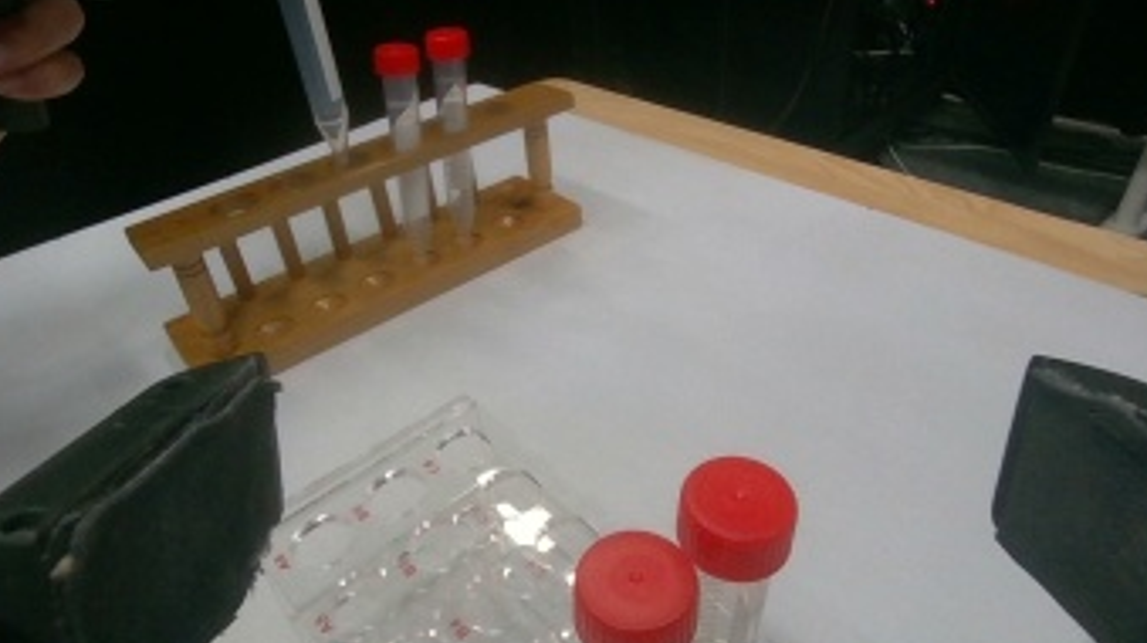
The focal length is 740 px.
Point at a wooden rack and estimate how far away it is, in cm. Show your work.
Location: (340, 292)
Edge pixels: (188, 303), (548, 175)
Size in pixels = √((548 − 188)² + (303 − 175)²) = 382 px
True size ≈ 21.7 cm
Distance from the camera = focal length × true size ÷ size in pixels = 740 × 21.7 ÷ 382 = 42.0 cm
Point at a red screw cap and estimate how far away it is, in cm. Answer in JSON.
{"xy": [394, 55], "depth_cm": 35.3}
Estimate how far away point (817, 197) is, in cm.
47.4
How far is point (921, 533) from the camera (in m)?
0.27
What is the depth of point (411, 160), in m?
0.37
